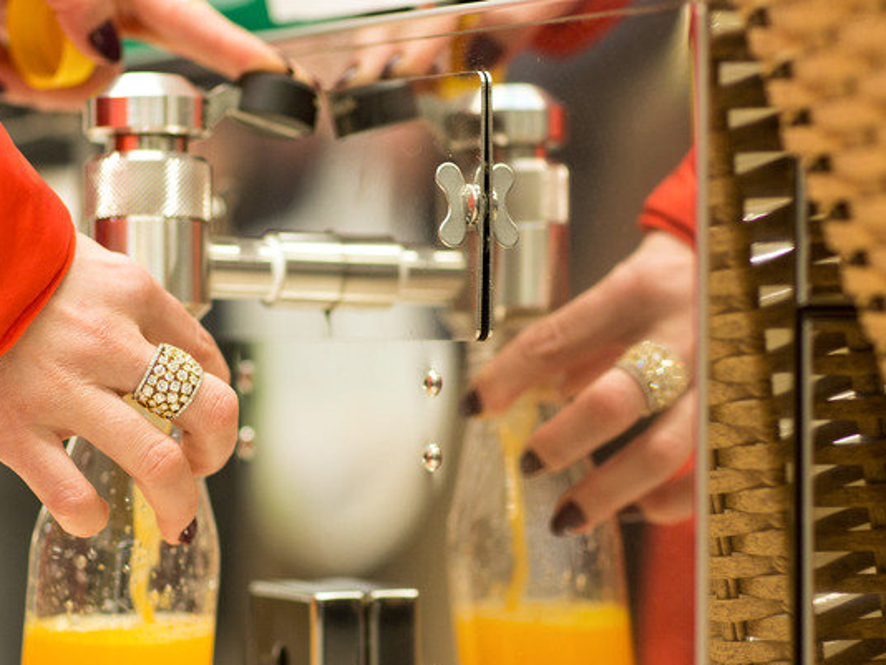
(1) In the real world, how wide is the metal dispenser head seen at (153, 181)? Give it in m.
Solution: ~0.044 m
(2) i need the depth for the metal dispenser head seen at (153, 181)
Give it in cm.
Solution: ~76.8 cm
